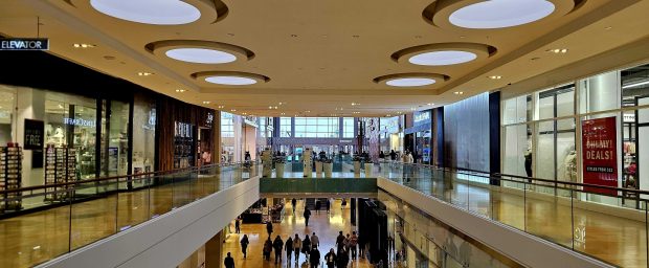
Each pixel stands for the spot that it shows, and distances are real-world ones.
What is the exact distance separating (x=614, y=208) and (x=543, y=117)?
877 centimetres

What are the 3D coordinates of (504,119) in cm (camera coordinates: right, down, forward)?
(619, -49, 1691)

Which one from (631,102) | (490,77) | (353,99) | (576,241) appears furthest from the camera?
(353,99)

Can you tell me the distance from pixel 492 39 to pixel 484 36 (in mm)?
351

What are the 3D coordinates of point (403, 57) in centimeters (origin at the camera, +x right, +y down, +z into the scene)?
(168, -164, 1041)

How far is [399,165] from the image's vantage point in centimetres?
1652

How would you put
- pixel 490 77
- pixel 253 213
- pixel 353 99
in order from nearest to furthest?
pixel 490 77 → pixel 353 99 → pixel 253 213

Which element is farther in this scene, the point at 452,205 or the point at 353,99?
the point at 353,99

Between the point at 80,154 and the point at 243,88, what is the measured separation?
5.42 m

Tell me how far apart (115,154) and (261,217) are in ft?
48.5

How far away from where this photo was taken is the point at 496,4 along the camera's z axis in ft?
24.7

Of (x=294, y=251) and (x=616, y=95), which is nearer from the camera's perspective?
(x=616, y=95)

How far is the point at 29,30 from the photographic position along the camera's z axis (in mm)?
7348

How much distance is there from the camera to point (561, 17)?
753 centimetres

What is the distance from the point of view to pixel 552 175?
1346 cm

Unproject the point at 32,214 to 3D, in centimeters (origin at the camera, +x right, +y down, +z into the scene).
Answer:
(-308, 84, 517)

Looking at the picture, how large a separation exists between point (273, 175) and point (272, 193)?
1075 millimetres

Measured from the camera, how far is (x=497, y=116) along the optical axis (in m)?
17.2

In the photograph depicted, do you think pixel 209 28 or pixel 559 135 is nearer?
pixel 209 28

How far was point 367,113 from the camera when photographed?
27.4 meters

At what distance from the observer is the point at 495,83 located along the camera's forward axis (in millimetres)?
13422

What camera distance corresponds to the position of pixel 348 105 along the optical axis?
21250 mm

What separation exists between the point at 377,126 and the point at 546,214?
48.8 m
